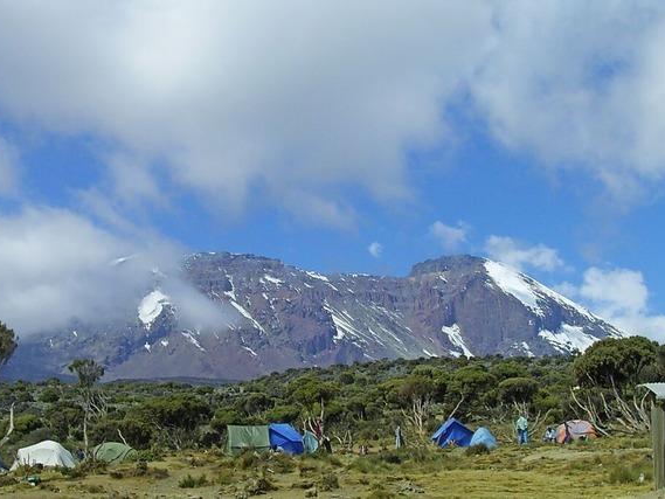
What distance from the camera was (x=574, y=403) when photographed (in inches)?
2119

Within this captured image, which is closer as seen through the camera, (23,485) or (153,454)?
(23,485)

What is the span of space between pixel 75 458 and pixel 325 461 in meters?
12.2

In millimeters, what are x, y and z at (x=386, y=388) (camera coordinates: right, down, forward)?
(4155, 10757, 68245)

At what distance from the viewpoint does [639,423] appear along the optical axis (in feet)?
139

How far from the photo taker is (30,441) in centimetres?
4714

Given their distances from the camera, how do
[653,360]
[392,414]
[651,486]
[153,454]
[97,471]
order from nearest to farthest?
[651,486]
[97,471]
[153,454]
[653,360]
[392,414]

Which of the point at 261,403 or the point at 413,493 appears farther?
the point at 261,403

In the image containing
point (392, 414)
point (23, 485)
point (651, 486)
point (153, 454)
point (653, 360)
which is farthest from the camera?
point (392, 414)

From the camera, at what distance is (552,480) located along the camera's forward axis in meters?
27.1

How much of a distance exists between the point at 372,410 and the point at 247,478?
34.1 meters

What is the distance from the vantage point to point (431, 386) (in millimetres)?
64158

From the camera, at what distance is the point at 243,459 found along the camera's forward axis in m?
35.5

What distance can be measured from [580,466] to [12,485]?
1875cm

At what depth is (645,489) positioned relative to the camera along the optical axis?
22.9 meters

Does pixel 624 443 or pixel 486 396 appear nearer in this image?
pixel 624 443

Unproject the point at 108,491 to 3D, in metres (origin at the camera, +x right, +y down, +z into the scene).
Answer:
(-6.74, 7.27, 26.42)

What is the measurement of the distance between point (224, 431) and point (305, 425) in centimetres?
941

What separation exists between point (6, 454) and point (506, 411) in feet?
111

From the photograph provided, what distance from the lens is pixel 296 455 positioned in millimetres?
43012

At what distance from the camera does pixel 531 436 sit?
4974cm

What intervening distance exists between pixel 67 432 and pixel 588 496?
4224cm

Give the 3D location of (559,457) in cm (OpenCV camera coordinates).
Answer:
(897, 824, 3502)
